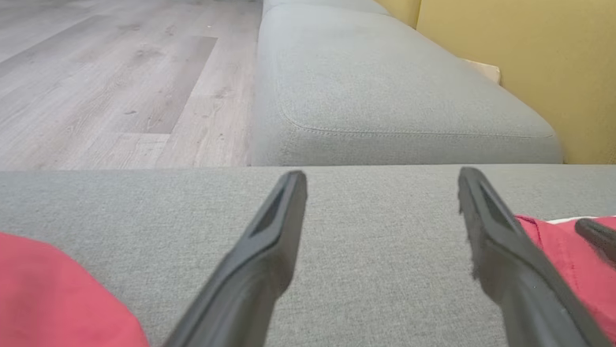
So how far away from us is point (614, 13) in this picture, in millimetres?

Around 591mm

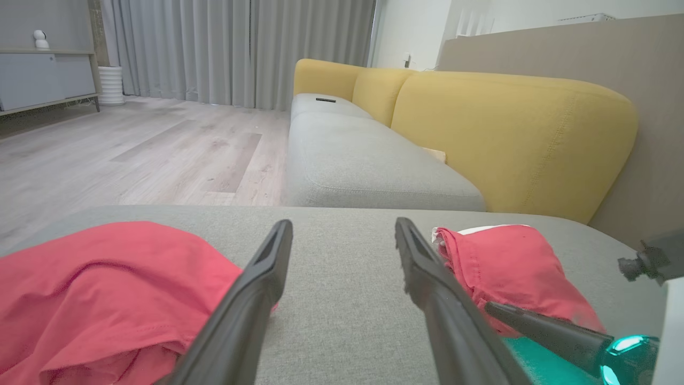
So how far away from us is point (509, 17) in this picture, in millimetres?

Around 1477mm

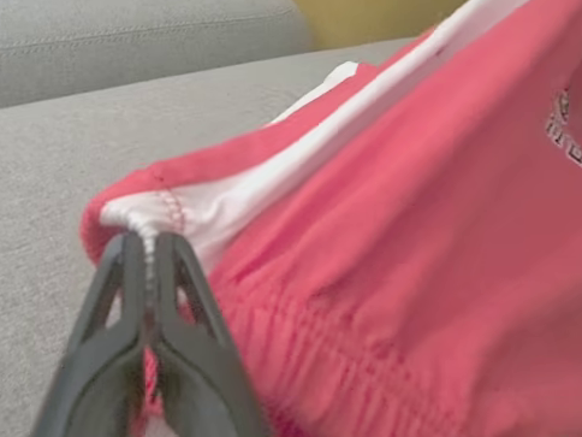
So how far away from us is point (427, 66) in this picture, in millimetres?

Around 200mm

